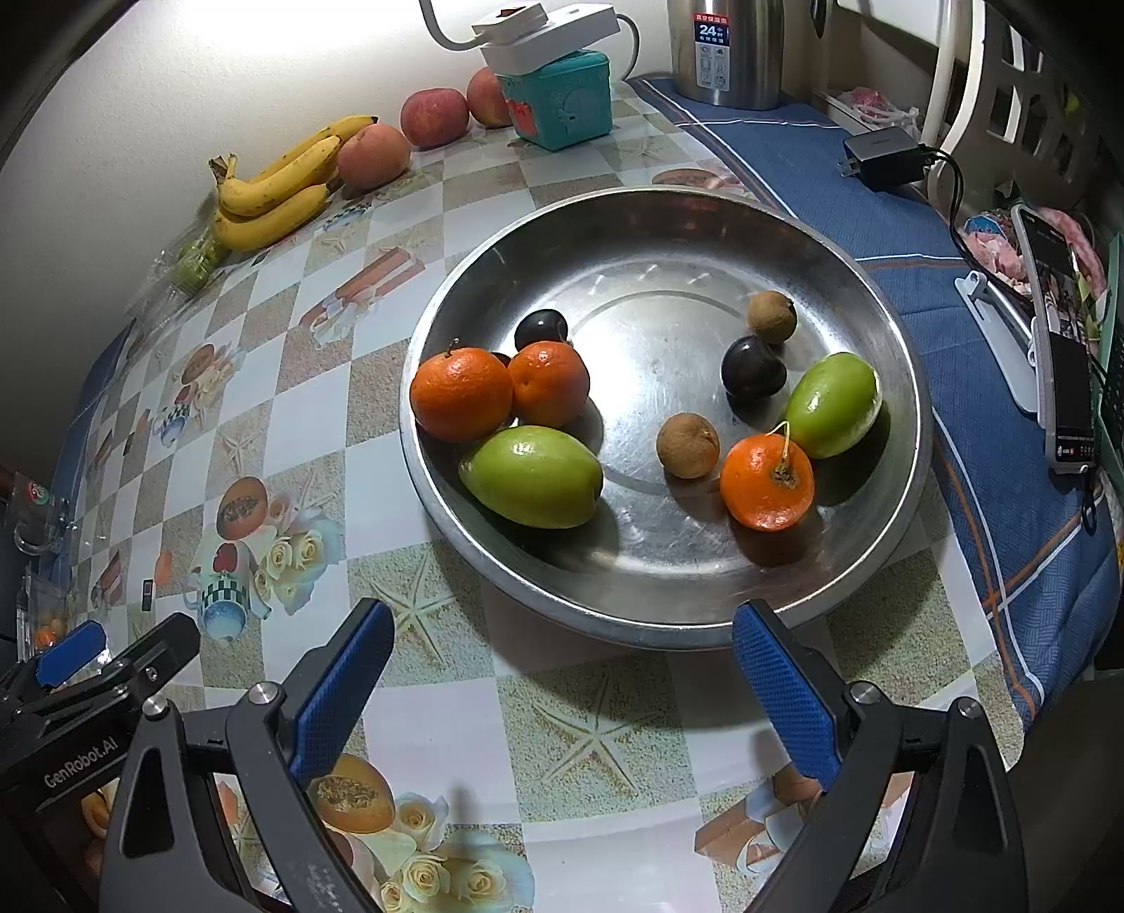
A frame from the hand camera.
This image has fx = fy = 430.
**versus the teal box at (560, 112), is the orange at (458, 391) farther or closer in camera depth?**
closer

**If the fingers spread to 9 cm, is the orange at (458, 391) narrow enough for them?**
yes

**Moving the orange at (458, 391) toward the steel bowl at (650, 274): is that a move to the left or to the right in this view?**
right

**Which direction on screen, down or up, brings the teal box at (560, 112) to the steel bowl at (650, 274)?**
down

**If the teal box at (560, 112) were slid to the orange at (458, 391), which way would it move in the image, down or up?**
down

